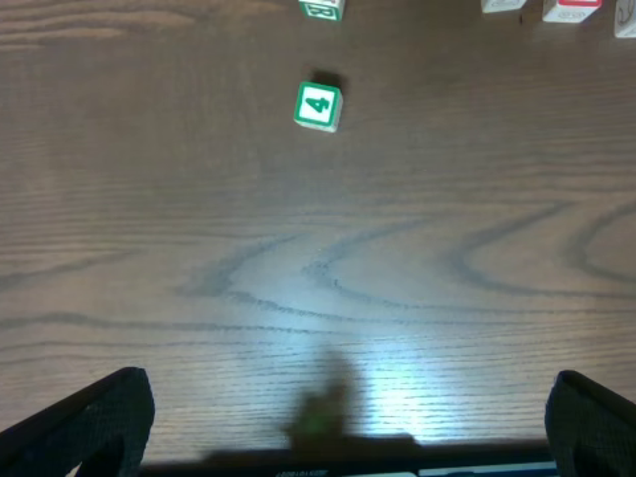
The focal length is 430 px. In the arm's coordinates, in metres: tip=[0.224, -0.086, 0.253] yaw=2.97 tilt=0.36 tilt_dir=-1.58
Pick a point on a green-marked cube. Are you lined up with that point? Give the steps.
Green-marked cube: pixel (317, 107)
Going straight down, the gripper lands at: (363, 247)
Offset right in the picture ≈ -0.036 m
Offset up in the picture ≈ 0.106 m
Picture right, in the arm's axes = (cos(yaw), sin(yaw)) = (cos(2.97), sin(2.97)) = (-0.985, 0.171)
Picture up, in the arm's axes = (-sin(yaw), cos(yaw)) = (-0.171, -0.985)
Move = offset right × picture right + offset up × picture up = -0.036 × (-0.985, 0.171) + 0.106 × (-0.171, -0.985) = (0.017, -0.111) m
Goal = tip + move = (0.224, -0.086) + (0.017, -0.111) = (0.241, -0.197) m
Distance to move = √(0.017² + (-0.111)²) = 0.112 m
Lined up (within 0.02 m)? 0.112 ≥ 0.02, so no
